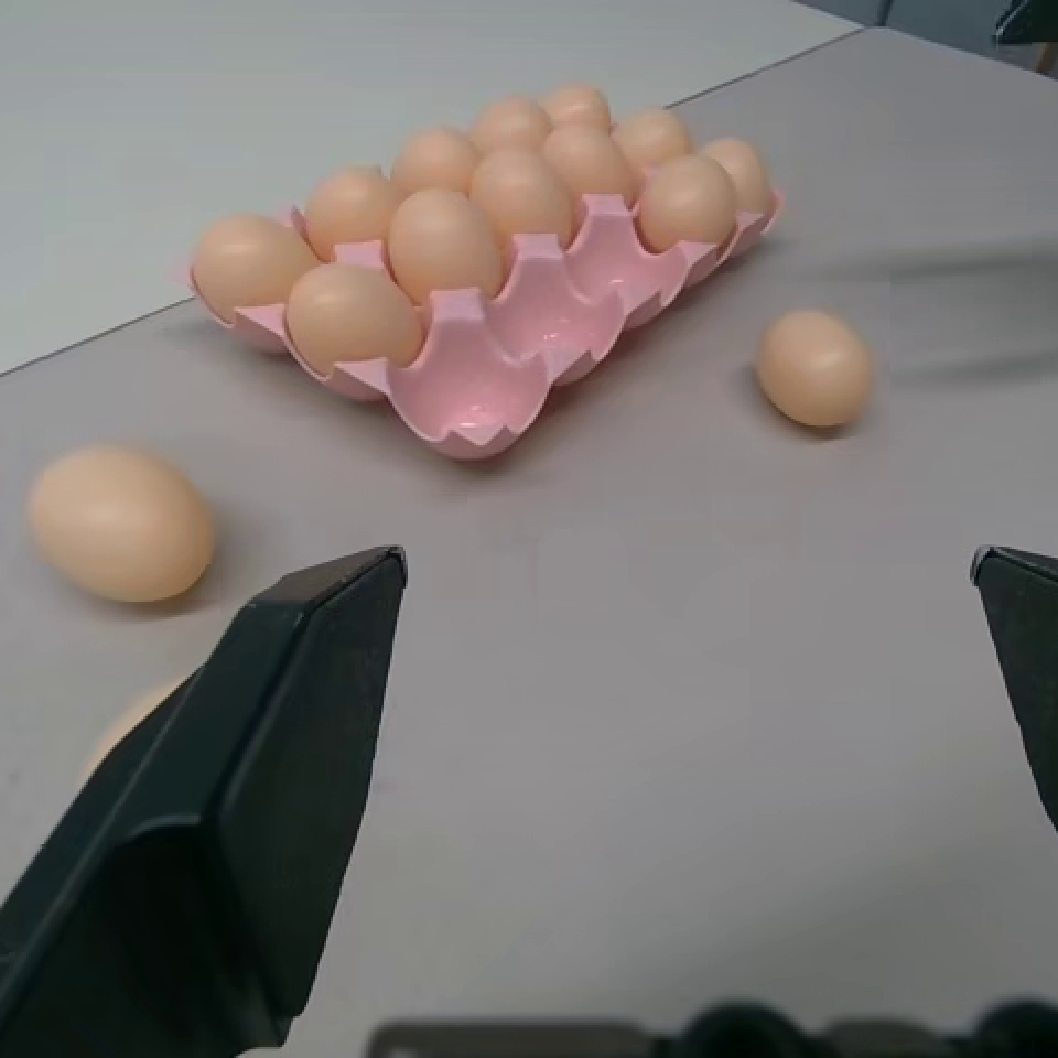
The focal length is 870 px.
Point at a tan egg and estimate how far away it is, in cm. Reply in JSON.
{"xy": [812, 362], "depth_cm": 29.8}
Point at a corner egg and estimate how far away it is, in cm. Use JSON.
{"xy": [444, 247], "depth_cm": 29.3}
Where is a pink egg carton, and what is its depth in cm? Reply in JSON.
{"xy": [492, 358], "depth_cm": 29.0}
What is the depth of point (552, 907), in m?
0.19
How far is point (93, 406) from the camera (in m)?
0.28
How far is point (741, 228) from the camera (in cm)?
35.8
